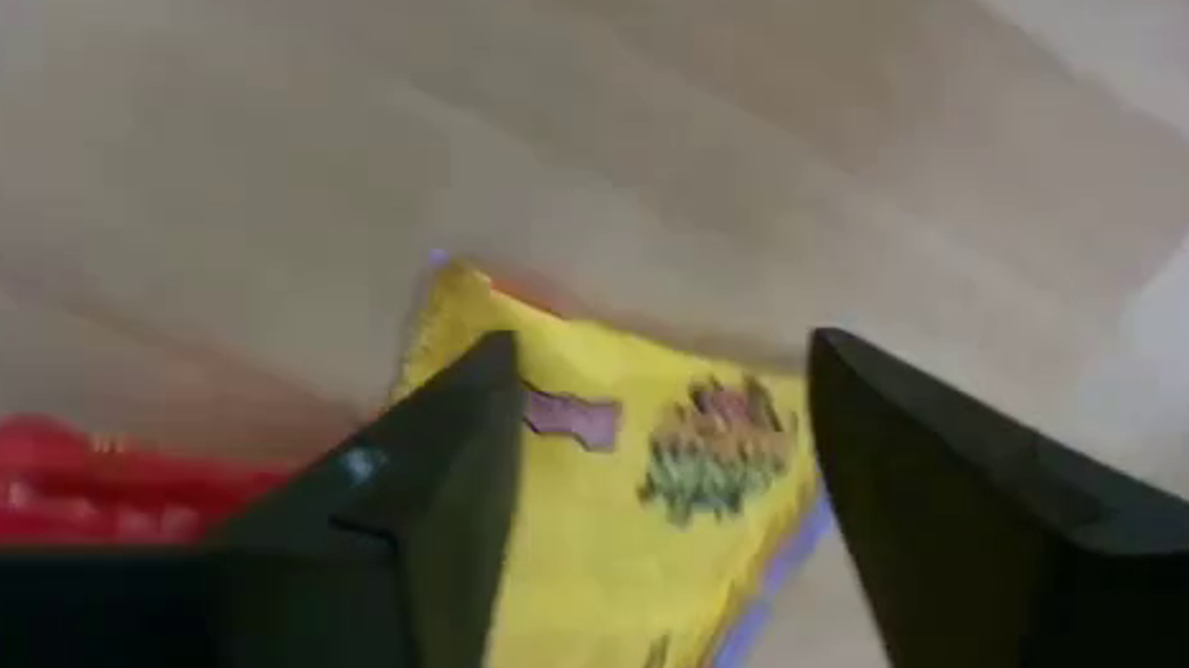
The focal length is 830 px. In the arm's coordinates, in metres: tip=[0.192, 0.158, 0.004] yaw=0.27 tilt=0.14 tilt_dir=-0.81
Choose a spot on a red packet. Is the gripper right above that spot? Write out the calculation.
Red packet: at (41, 481)
Spot straight below the gripper: (674, 312)
Error right in the picture ≈ -0.081 m
Error up in the picture ≈ -0.008 m
Picture right, in the arm's axes = (cos(yaw), sin(yaw)) = (cos(0.27), sin(0.27)) = (0.964, 0.267)
Picture up, in the arm's axes = (-sin(yaw), cos(yaw)) = (-0.267, 0.964)
Move = error right * picture right + error up * picture up = -0.081 * (0.964, 0.267) + (-0.008) * (-0.267, 0.964) = (-0.076, -0.029) m
New position = tip + move = (0.192, 0.158) + (-0.076, -0.029) = (0.116, 0.129) m
Distance to move = sqrt((-0.076)^2 + (-0.029)^2) = 0.081 m
Lined up (within 0.02 m)? 0.081 >= 0.02, so no
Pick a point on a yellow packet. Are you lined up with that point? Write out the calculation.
Yellow packet: at (638, 481)
Spot straight below the gripper: (674, 312)
Error right in the picture ≈ -0.006 m
Error up in the picture ≈ -0.020 m
Picture right, in the arm's axes = (cos(yaw), sin(yaw)) = (cos(0.27), sin(0.27)) = (0.964, 0.267)
Picture up, in the arm's axes = (-sin(yaw), cos(yaw)) = (-0.267, 0.964)
Move = error right * picture right + error up * picture up = -0.006 * (0.964, 0.267) + (-0.020) * (-0.267, 0.964) = (0.000, -0.021) m
New position = tip + move = (0.192, 0.158) + (0.000, -0.021) = (0.192, 0.137) m
Distance to move = sqrt(0.000^2 + (-0.021)^2) = 0.021 m
Lined up (within 0.02 m)? 0.021 >= 0.02, so no
